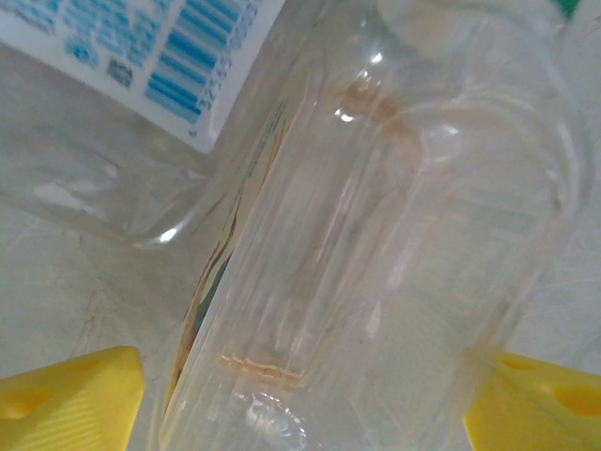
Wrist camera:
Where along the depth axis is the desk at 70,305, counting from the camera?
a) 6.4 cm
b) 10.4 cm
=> b)
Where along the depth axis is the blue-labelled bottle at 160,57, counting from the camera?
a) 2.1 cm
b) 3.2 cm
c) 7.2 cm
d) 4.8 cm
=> d)
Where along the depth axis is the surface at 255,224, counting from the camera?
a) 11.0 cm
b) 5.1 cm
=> a)
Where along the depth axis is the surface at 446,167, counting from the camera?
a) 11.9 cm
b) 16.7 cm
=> a)
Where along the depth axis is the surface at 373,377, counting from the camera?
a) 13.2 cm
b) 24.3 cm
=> a)
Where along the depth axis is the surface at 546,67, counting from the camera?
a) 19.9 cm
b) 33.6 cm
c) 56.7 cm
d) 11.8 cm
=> d)
